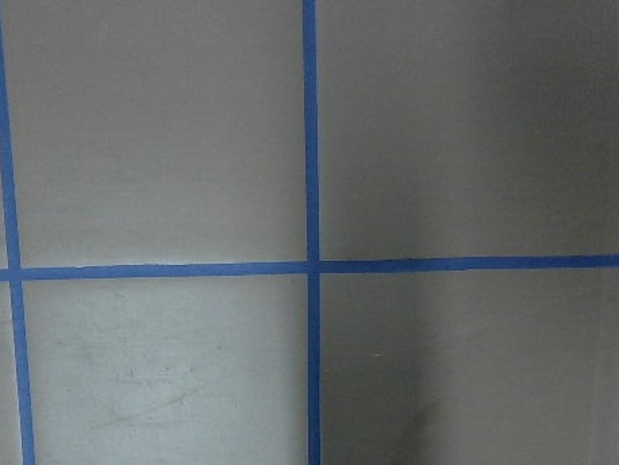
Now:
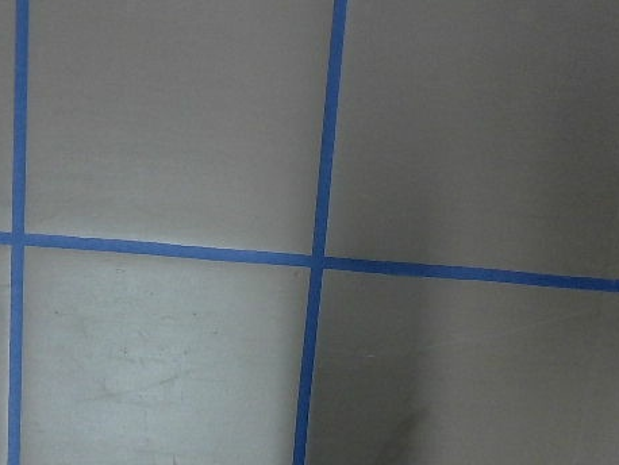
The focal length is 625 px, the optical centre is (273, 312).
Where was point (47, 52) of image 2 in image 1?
[26, 87]
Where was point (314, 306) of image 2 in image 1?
[314, 311]
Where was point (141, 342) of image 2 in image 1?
[146, 364]
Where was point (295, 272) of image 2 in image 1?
[292, 280]
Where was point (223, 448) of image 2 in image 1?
[238, 461]
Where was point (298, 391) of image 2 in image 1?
[306, 398]
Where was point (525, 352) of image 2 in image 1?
[529, 336]
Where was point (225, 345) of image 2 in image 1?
[229, 359]
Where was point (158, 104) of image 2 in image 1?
[140, 128]
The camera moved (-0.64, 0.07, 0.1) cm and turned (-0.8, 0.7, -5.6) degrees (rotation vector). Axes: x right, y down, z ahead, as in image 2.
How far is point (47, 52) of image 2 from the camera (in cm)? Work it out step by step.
Match in image 1: (26, 87)
Lens distortion: small
With the camera's turn undone = (26, 87) rotated by (0.8, -0.7, 5.6) degrees = (40, 52)
Disparity in x = 40 - 47 = -7 px, too small to triangulate
Depth by eye ~ 47.6 cm
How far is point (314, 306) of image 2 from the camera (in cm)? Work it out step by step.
Match in image 1: (314, 311)
Lens distortion: small
With the camera's turn undone = (314, 311) rotated by (0.8, -0.7, 5.6) degrees = (307, 306)
Disparity in x = 307 - 314 = -7 px, too small to triangulate
Depth by eye ~ 51.1 cm
